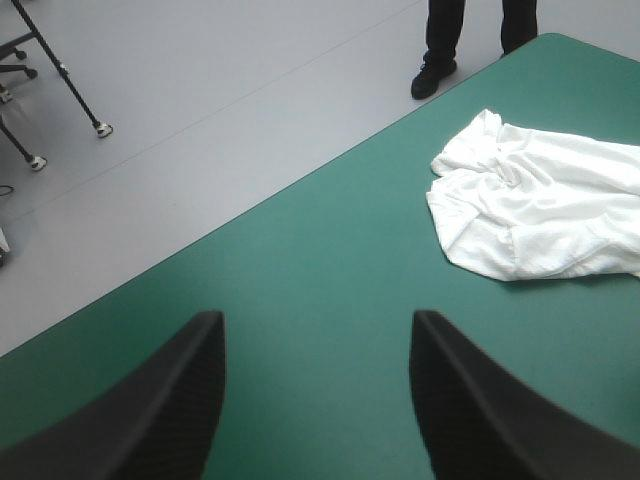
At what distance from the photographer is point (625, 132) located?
70.0cm

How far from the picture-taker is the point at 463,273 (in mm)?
612

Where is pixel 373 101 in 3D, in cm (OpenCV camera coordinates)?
(27.1, -53.4, 231.6)

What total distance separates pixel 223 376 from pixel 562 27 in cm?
250.3

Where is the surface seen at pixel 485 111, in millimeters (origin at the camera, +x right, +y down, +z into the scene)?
(270, -166, 790)

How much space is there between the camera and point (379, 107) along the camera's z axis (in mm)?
2276

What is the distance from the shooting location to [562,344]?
0.524m

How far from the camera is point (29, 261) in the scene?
85.15 inches

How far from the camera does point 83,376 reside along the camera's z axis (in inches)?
25.49

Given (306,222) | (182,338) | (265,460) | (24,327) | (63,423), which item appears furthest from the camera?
(24,327)

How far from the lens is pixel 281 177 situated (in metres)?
2.109

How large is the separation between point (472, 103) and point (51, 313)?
1763 millimetres

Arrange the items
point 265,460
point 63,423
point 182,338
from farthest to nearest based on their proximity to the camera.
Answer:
point 265,460 > point 182,338 > point 63,423

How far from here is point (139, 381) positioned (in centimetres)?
8.4

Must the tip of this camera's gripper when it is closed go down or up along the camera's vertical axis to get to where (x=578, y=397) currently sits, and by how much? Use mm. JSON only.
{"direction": "down", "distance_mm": 146}

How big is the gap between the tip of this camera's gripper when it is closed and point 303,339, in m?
0.500

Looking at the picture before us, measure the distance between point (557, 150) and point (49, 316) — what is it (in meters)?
1.879

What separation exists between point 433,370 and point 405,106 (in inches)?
87.83

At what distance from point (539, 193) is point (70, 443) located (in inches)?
26.55

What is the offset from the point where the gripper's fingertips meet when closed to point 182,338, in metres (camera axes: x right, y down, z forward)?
(-0.028, -0.007, -0.020)

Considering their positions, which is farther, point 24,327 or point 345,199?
point 24,327

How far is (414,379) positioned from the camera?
0.116m

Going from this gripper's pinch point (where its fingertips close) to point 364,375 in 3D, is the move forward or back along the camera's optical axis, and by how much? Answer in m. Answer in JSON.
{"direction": "forward", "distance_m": 0.435}

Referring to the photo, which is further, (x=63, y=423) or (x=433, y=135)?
(x=433, y=135)

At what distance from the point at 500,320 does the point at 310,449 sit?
0.251 meters

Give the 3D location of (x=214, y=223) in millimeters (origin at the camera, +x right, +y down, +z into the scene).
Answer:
(-413, 33, 2019)

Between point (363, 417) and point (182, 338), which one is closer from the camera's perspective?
point (182, 338)
